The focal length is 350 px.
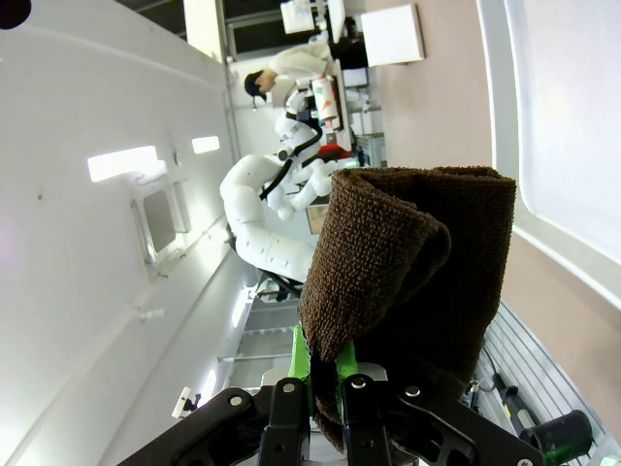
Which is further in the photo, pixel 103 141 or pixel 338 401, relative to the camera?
pixel 103 141

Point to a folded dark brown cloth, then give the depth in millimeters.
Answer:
(412, 263), 114 millimeters

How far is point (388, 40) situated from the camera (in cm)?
56.5

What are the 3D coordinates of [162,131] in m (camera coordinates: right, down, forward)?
(-1.504, -1.104, 3.284)

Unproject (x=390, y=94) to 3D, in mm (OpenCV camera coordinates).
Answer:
(215, -387, 875)

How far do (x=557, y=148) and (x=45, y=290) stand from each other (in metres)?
2.189

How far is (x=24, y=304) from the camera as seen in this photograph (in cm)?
139.8

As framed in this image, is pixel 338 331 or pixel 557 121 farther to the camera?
pixel 557 121

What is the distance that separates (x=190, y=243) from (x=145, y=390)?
176.4 centimetres

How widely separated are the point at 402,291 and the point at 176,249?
11.598 ft

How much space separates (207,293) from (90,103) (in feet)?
8.509

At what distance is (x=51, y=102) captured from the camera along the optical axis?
5.464ft

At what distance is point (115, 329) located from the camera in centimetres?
220.9

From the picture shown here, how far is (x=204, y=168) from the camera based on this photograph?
4.369m

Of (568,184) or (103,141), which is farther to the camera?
(103,141)

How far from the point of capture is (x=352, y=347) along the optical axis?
0.385ft

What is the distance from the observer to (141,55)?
284.5cm

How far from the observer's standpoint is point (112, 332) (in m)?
2.157
